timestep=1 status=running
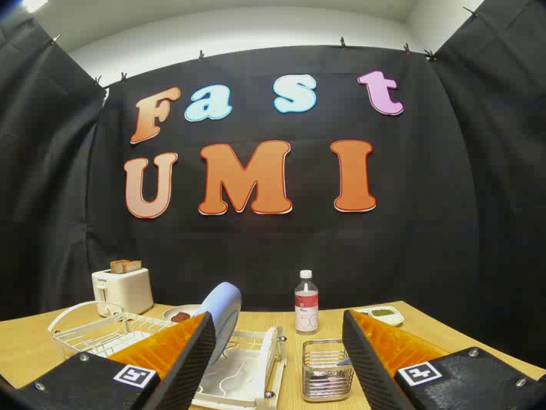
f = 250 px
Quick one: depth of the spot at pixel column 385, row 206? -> 33.9 inches
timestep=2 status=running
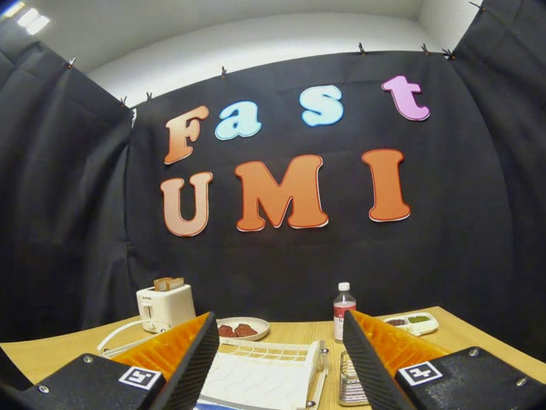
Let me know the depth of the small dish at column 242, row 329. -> 26.3 inches
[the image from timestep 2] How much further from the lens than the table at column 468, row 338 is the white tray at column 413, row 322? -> 6.9 inches
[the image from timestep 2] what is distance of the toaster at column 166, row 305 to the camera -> 24.6 inches
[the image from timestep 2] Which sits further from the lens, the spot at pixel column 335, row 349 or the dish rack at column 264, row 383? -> the spot at pixel column 335, row 349
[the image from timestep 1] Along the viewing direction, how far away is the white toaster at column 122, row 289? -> 22.2 inches
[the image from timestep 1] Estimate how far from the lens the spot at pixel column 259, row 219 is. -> 35.3 inches
